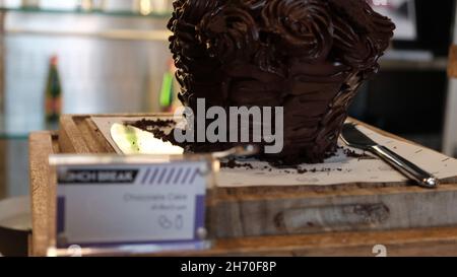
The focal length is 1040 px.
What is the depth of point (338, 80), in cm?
79.8
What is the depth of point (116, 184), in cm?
64.7
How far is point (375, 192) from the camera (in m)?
0.750
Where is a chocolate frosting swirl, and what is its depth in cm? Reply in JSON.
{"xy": [230, 33], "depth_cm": 75.5}
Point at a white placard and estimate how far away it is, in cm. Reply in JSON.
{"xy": [131, 203], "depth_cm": 65.3}
